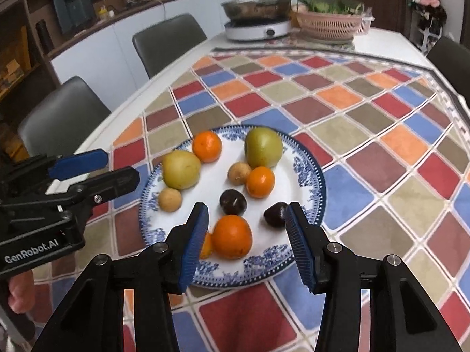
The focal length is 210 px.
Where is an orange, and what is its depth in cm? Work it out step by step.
Location: (231, 237)
Opposite edges: (211, 237), (252, 237)
Apparent size = 252 - 211 = 41 px
Real size: about 3.4 cm
Depth = focal length * real size / apparent size = 210 * 3.4 / 41 = 17.4 cm
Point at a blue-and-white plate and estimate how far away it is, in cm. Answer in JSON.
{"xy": [299, 175], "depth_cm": 23.3}
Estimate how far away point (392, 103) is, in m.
0.32
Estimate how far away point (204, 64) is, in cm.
55.6
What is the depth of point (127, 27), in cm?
85.6
